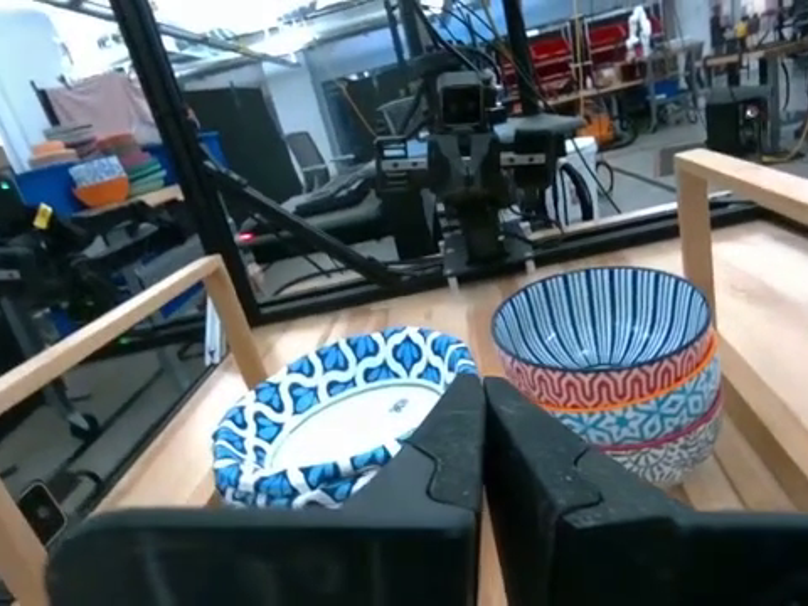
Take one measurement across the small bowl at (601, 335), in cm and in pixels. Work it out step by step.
Actual size ≈ 11.5 cm
Edge pixels: (500, 355), (710, 320)
Apparent size = √((710 − 500)² + (355 − 320)²) = 213 px
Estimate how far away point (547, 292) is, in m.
0.37
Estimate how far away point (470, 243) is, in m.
0.77
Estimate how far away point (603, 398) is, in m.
0.27
